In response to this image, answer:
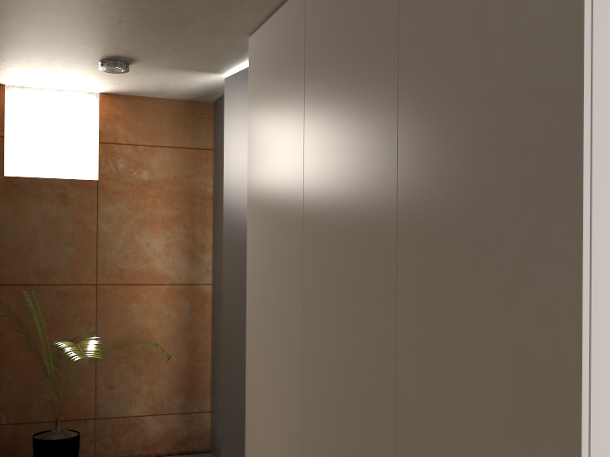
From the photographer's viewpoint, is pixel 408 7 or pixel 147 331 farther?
pixel 147 331

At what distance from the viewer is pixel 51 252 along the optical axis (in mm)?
4945

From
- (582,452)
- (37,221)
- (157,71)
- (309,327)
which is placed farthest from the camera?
(37,221)

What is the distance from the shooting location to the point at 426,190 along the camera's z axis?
213cm

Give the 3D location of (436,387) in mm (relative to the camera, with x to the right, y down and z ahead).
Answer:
(364, 438, 2039)

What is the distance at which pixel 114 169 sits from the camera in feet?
16.8

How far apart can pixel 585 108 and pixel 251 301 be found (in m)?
2.36

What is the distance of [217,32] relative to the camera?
377 cm

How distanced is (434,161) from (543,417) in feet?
2.55

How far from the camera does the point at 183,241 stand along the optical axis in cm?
527

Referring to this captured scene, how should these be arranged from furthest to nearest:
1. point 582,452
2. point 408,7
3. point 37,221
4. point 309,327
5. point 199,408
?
point 199,408 > point 37,221 > point 309,327 > point 408,7 > point 582,452

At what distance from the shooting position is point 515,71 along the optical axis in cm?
176

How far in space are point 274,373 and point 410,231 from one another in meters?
1.37

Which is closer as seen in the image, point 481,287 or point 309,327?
point 481,287

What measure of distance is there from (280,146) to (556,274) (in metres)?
1.89

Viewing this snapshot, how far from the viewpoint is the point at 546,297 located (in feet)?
5.35

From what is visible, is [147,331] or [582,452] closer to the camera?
[582,452]

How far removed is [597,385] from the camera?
5.03 feet

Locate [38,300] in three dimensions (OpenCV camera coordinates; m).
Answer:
(-1.77, 0.48, 4.90)

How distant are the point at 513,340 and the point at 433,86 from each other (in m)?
0.77

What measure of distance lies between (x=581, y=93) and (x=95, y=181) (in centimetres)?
405

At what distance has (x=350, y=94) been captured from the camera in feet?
8.63

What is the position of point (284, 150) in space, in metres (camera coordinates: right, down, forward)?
(-0.09, -0.34, 3.27)
